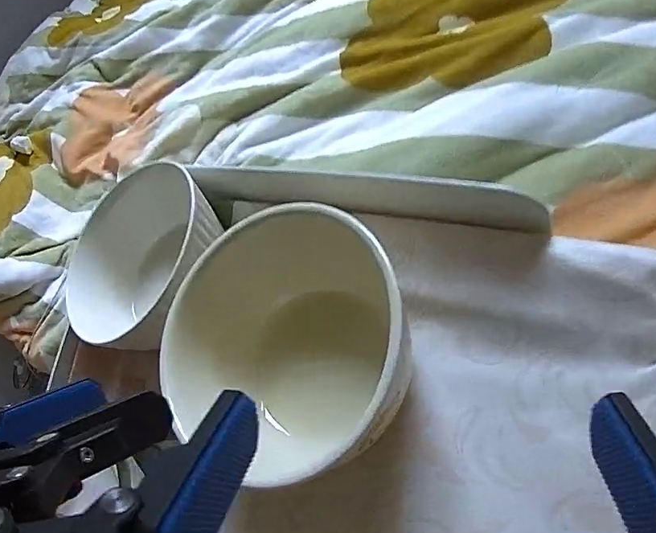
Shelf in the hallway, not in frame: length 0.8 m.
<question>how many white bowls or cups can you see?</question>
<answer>There are two white bowls or cups.</answer>
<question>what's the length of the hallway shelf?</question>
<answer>0.8 m</answer>
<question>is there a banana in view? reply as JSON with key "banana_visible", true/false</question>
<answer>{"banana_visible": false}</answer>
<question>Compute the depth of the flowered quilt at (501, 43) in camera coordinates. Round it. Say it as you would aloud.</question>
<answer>Forty-eight centimetres</answer>
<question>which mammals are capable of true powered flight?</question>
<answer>Bats are the only mammals capable of true powered flight.</answer>
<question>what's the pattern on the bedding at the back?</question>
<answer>It has green and white stripes with large flowers on it.</answer>
